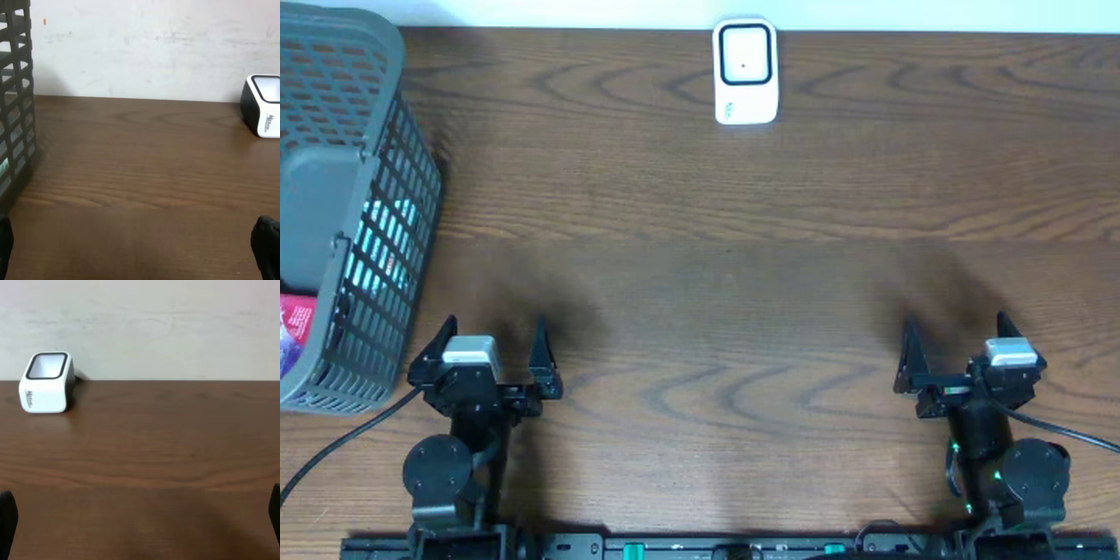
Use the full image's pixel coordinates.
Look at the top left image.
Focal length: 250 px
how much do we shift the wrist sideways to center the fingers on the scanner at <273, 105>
Approximately 25.6 cm to the right.
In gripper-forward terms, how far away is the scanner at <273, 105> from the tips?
The scanner at <273, 105>: 36.1 cm.
